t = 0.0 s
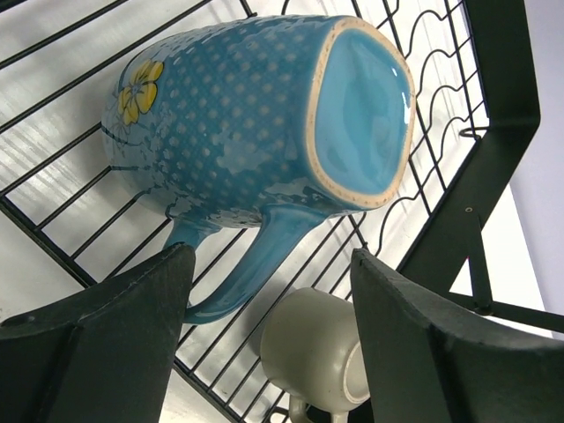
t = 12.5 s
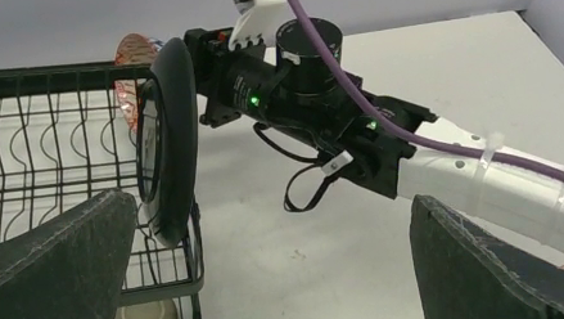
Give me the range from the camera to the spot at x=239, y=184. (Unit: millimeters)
around 718 millimeters

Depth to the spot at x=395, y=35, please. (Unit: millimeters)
around 939 millimeters

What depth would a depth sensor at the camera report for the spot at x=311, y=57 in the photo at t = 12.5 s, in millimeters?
around 473 millimeters

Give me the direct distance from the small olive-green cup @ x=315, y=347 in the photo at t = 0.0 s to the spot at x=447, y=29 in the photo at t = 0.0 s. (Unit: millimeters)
around 372 millimeters

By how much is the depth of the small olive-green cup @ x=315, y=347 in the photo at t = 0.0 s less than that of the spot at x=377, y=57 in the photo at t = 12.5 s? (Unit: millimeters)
695 millimeters

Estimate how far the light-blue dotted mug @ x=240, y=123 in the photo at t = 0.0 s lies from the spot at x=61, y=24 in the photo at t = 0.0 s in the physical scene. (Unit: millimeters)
around 120 millimeters

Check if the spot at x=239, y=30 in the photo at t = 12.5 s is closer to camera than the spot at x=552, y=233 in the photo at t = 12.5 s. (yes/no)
no

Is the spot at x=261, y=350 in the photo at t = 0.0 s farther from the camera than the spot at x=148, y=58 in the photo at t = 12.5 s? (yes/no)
no

